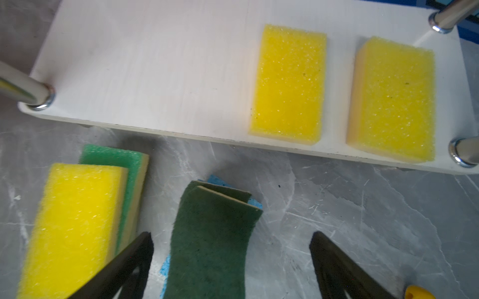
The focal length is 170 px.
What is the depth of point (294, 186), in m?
0.232
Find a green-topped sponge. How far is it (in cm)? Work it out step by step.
Position in the image: (215, 221)
Endpoints: (171, 238), (245, 253)
Span in pixels = √((245 - 171)² + (253 - 238)²) = 76 px
Real span ≈ 6.5 cm
Distance from the camera = focal length × real span / span in pixels = 170 × 6.5 / 76 = 14.5 cm
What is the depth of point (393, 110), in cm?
16.3
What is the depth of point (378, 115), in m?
0.162
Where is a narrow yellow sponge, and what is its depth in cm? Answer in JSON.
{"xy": [72, 245], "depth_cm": 15.5}
